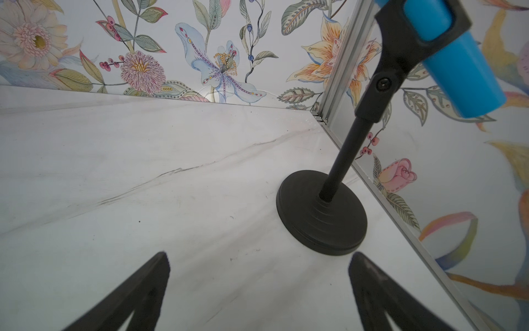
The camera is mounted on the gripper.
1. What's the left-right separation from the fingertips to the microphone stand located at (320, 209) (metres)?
0.078 m to the right to line up with the microphone stand.
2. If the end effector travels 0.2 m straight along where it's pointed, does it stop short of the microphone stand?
no
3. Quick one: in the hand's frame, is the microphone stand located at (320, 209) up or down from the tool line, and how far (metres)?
The TCP, moving up or down in the gripper frame to center on the microphone stand located at (320, 209), needs to go 0.067 m down.
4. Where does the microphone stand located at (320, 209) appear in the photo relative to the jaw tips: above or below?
In the photo, the microphone stand located at (320, 209) is above the jaw tips.
